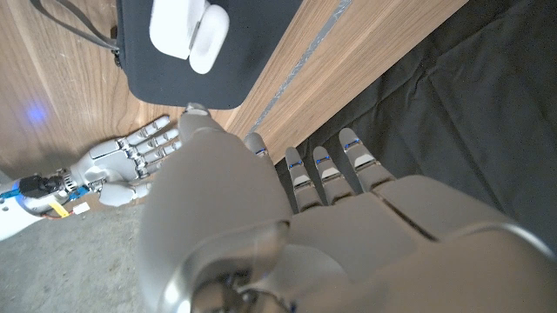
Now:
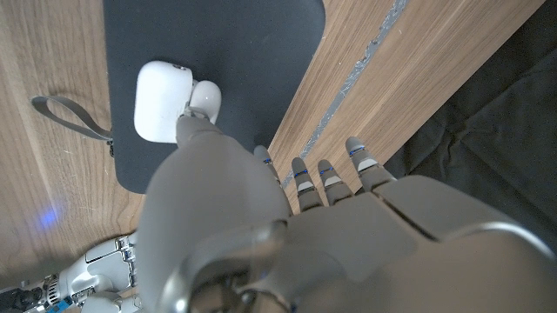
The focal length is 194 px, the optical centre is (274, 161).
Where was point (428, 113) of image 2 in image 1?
[410, 45]
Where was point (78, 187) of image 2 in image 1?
[78, 92]
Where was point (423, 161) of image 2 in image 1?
[393, 92]
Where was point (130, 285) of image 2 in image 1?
[139, 177]
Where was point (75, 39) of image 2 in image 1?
out of view
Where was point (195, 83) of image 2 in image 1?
[207, 4]
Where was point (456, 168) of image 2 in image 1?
[417, 100]
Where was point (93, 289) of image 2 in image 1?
[105, 180]
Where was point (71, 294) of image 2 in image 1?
[87, 183]
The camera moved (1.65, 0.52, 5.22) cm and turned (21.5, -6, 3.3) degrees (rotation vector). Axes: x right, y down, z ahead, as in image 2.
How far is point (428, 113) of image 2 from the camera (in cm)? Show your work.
Same point in image 1: (410, 45)
Lens distortion: small, but non-square pixels can throw off triangulation
Estimated depth: about 41.3 cm
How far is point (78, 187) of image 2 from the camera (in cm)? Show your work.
Same point in image 1: (78, 92)
Lens distortion: small, but non-square pixels can throw off triangulation
Estimated depth: about 27.1 cm
